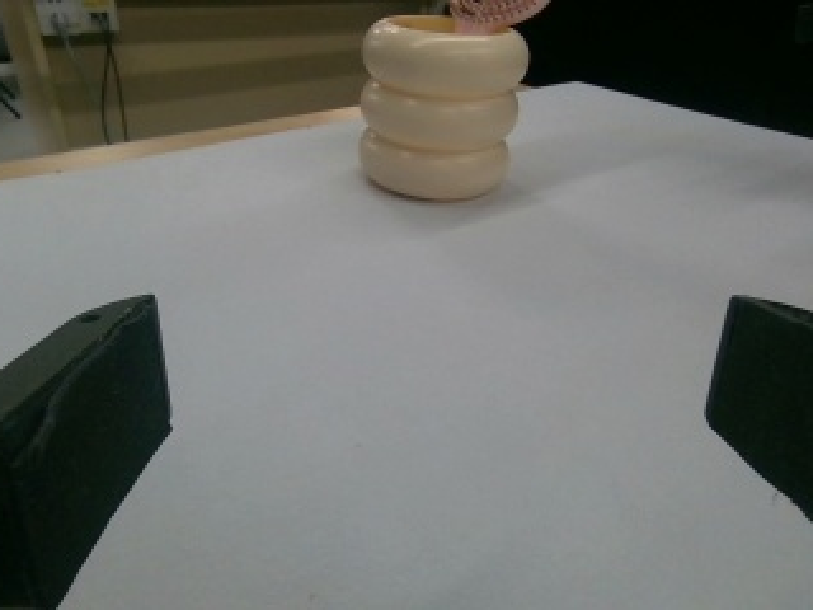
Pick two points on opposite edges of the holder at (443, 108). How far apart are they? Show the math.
True size ~ 9.7 cm
Edges: (363, 106), (517, 110)
Size in the image = sqrt((517 - 363)**2 + (110 - 106)**2) = 154 px
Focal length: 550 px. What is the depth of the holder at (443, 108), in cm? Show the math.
Distance from the camera = focal length * true size / size in the image = 550 * 9.7 / 154 = 34.6 cm
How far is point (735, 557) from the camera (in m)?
0.161
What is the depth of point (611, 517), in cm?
17.0
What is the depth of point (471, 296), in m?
0.270
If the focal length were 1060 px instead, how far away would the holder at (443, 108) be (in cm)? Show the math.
Distance from the camera = focal length * true size / size in the image = 1060 * 9.7 / 154 = 66.8 cm
